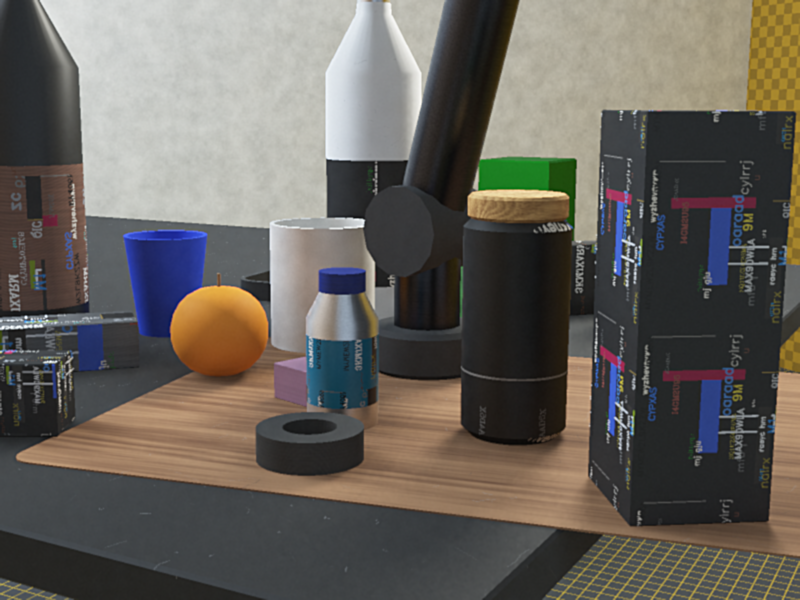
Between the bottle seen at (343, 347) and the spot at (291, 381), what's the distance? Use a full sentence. As the crow flies, the bottle seen at (343, 347) to the spot at (291, 381) is 8.8 centimetres.
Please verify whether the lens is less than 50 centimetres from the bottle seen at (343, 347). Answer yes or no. No
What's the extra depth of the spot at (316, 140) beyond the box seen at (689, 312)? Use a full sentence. The additional distance from the camera to the spot at (316, 140), beyond the box seen at (689, 312), is 328.0 centimetres.
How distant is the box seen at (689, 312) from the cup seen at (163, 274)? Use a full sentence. The Euclidean distance from the cup seen at (163, 274) to the box seen at (689, 312) measures 55.7 centimetres.
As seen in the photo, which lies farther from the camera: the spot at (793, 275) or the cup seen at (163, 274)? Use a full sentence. Checking the spot at (793, 275) against the cup seen at (163, 274), the farther from the camera turns out to be the spot at (793, 275).
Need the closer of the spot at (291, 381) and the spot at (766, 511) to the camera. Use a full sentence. From the camera's viewpoint, the closer of the spot at (291, 381) and the spot at (766, 511) is the spot at (766, 511).
